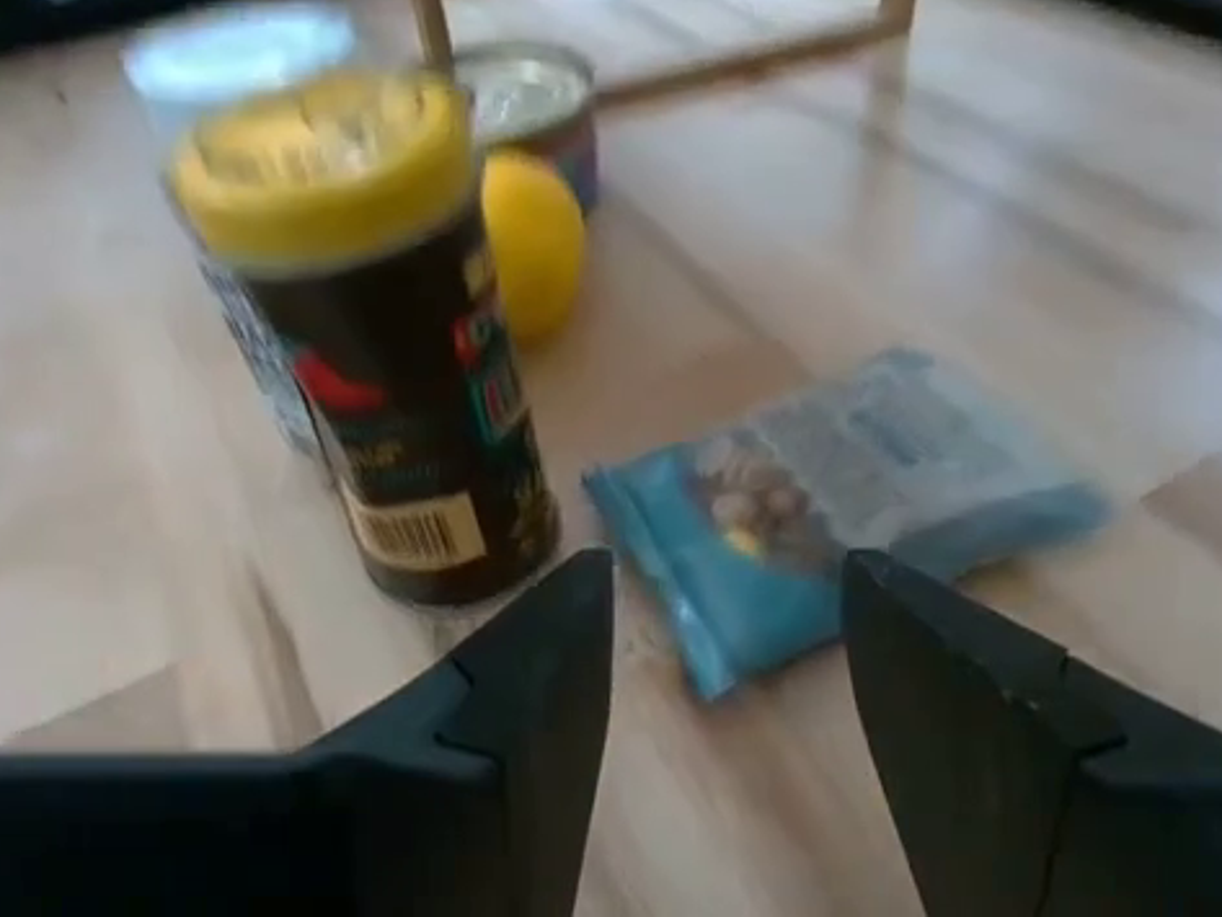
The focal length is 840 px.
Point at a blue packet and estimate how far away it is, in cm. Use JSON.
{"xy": [882, 463], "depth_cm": 18.9}
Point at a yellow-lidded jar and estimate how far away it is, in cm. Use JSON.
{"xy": [326, 176], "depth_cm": 12.5}
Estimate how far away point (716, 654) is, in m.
0.166
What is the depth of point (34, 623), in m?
0.201
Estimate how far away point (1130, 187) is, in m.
0.315
